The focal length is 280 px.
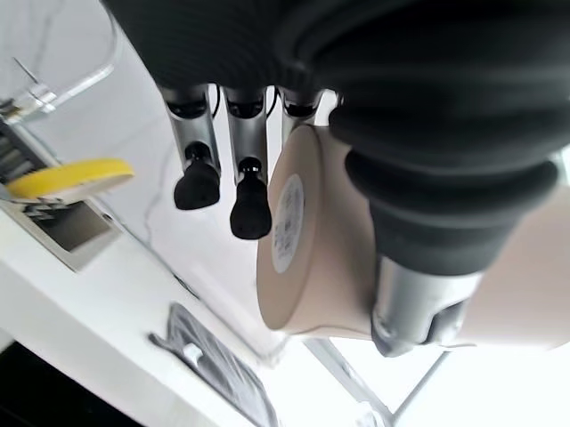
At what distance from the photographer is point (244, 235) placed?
0.113 m

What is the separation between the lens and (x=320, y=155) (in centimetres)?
10.2

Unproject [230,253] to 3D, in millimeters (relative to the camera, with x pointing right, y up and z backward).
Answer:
(-186, -75, -855)

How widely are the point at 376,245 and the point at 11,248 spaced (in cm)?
27.5

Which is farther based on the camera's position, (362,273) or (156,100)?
(156,100)

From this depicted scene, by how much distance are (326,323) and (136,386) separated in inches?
9.43

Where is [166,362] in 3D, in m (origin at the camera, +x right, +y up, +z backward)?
(-0.131, -0.141, -0.296)

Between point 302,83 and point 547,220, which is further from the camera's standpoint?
point 547,220

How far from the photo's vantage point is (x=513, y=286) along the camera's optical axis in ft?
0.355

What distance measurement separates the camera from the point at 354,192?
9.5 centimetres

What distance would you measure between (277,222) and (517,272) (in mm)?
100

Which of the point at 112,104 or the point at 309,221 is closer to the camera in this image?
the point at 309,221

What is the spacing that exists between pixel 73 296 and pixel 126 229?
0.545m

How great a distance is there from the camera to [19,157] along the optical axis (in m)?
0.501

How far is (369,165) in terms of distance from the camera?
0.220 ft

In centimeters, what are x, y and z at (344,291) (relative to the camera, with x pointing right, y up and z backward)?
(2.0, -2.3, -10.4)

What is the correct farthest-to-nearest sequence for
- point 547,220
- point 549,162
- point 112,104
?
1. point 112,104
2. point 547,220
3. point 549,162

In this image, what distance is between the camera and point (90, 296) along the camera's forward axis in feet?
0.880

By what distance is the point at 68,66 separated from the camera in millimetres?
654

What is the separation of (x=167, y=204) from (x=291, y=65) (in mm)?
780

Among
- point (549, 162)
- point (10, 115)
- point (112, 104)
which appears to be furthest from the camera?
point (112, 104)

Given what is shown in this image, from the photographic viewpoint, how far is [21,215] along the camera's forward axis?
0.904ft

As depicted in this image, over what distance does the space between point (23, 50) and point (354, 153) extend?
91.0cm
